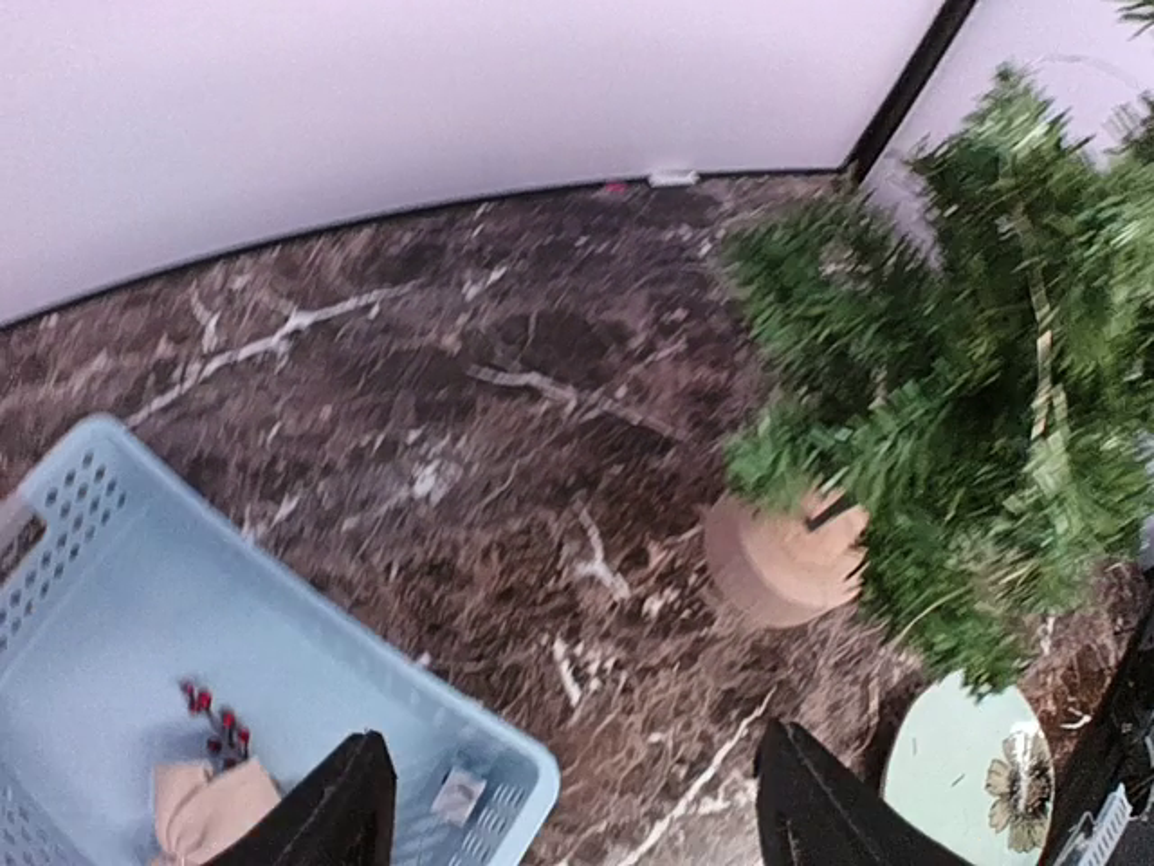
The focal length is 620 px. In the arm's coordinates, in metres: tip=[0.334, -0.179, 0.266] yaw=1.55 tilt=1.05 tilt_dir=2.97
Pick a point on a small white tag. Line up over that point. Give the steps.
Small white tag: at (462, 789)
Spot straight below the gripper: (457, 797)
Gap right in the image ~ 0.002 m
Gap up in the image ~ 0.004 m
Image right, in the arm's axes = (cos(yaw), sin(yaw)) = (cos(1.55), sin(1.55)) = (0.021, 1.000)
Image up, in the arm's axes = (-sin(yaw), cos(yaw)) = (-1.000, 0.021)
Move = gap right * image right + gap up * image up = 0.002 * (0.021, 1.000) + 0.004 * (-1.000, 0.021) = (-0.004, 0.002) m
Goal = tip + move = (0.334, -0.179) + (-0.004, 0.002) = (0.330, -0.177) m
Distance to move = sqrt((-0.004)**2 + 0.002**2) = 0.004 m
Lined up before the move (within 0.02 m)? 0.004 < 0.02, so yes
